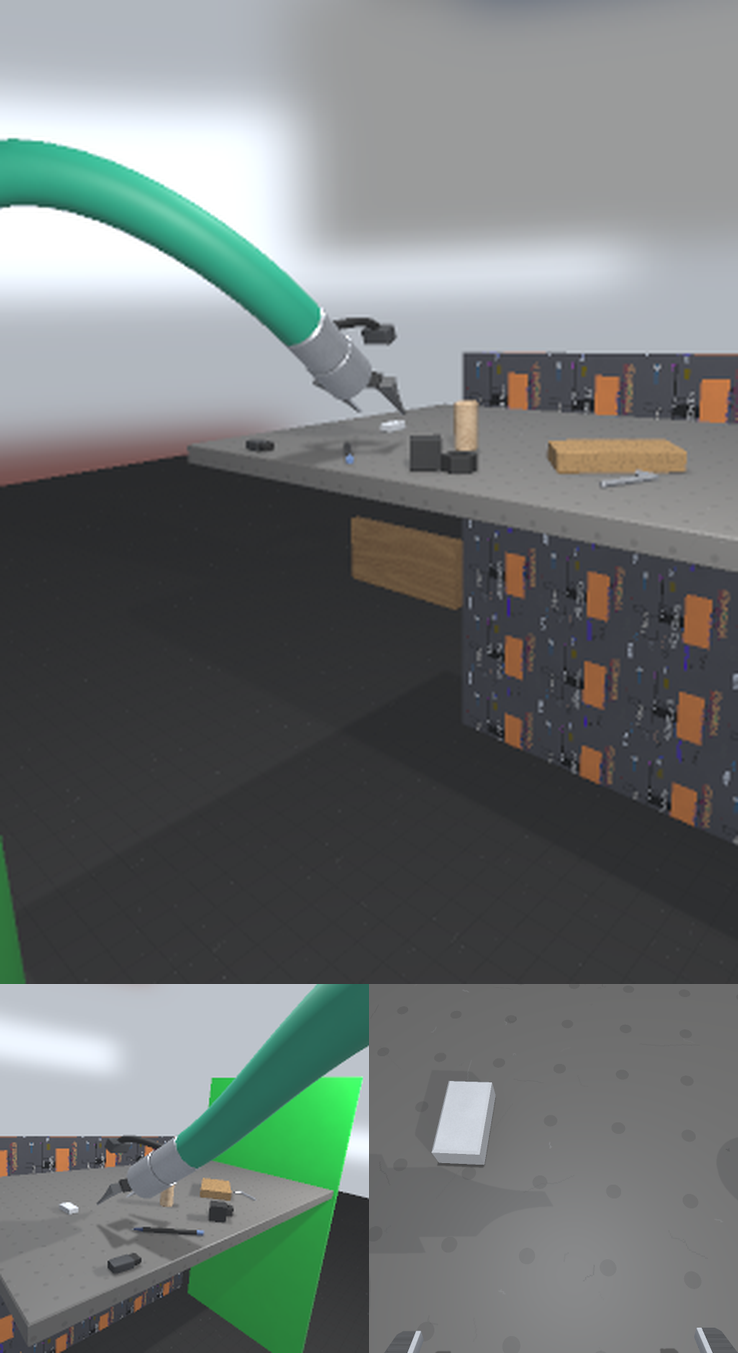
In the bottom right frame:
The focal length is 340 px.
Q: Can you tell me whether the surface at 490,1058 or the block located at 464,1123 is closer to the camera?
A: block located at 464,1123
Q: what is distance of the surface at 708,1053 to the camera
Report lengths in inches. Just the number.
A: 7.5
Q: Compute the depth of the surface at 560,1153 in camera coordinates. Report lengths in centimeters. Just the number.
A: 16.5
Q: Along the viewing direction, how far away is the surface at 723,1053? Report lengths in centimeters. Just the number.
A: 18.9
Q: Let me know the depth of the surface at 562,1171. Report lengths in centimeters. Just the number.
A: 16.1
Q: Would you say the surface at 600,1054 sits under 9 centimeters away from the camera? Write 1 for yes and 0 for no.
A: 0
